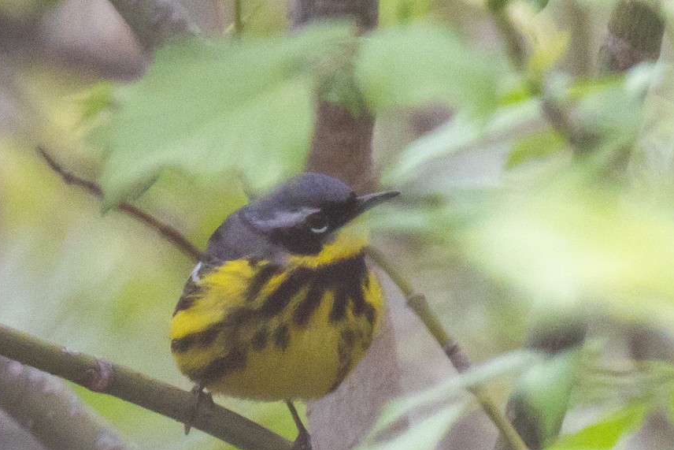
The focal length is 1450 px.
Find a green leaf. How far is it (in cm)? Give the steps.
Pixel: (217, 109)
Edge pixels: (105, 153), (349, 34)
Apparent size = √((349 − 105)² + (153 − 34)²) = 271 px
Real size ≈ 5.8 cm
Distance = focal length × real size ÷ apparent size = 1450 × 5.8 ÷ 271 = 31.0 cm
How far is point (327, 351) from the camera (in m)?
0.460
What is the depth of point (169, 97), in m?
0.312
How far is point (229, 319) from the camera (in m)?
0.460
